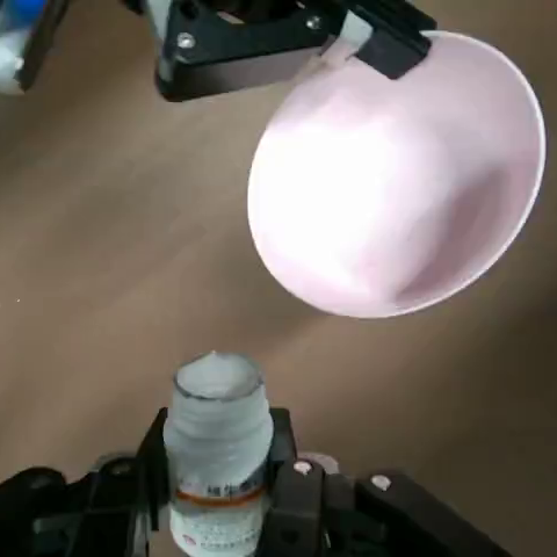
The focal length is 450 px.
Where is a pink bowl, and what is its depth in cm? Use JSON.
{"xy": [392, 188], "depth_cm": 22.4}
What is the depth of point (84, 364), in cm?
41.8
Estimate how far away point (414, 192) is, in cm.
22.0
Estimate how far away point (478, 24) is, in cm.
44.6
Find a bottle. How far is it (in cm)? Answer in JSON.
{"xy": [217, 434], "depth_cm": 12.1}
